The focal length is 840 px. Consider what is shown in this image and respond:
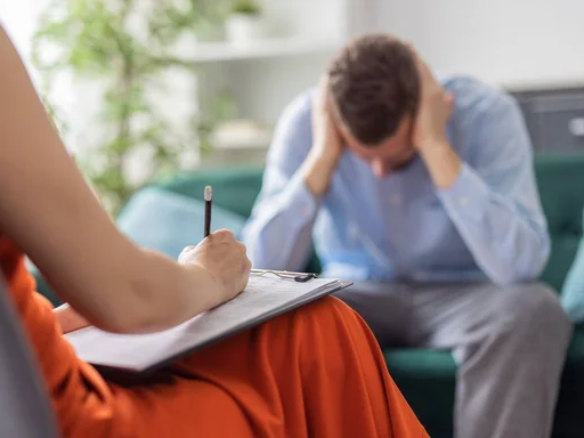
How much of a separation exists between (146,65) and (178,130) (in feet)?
1.32

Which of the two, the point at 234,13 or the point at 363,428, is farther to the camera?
the point at 234,13

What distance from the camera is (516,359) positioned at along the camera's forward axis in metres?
1.47

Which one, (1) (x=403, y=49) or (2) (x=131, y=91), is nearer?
(1) (x=403, y=49)

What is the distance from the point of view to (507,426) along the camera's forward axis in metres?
1.38

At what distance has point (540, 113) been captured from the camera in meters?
3.34

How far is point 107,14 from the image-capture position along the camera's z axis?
2.82 meters

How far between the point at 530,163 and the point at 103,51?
5.07 ft

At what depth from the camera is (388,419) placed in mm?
950

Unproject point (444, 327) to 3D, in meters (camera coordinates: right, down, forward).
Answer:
(0.31, 0.22, 1.69)

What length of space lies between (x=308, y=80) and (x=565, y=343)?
223 cm

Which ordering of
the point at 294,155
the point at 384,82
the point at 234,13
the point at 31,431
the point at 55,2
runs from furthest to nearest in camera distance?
1. the point at 234,13
2. the point at 55,2
3. the point at 294,155
4. the point at 384,82
5. the point at 31,431

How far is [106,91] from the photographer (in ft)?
9.61

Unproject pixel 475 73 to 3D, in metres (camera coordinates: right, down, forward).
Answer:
(0.77, -0.62, 3.56)

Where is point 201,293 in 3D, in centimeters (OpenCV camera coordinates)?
(-9, 8, 86)

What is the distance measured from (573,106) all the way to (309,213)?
185 cm

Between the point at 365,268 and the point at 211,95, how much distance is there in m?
1.88

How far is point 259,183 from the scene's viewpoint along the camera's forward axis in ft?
7.63

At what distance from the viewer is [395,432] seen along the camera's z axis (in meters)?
0.94

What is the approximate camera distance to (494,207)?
67.3 inches

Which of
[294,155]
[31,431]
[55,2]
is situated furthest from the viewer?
[55,2]

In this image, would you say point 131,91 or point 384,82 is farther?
point 131,91

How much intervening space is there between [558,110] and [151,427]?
2855 mm
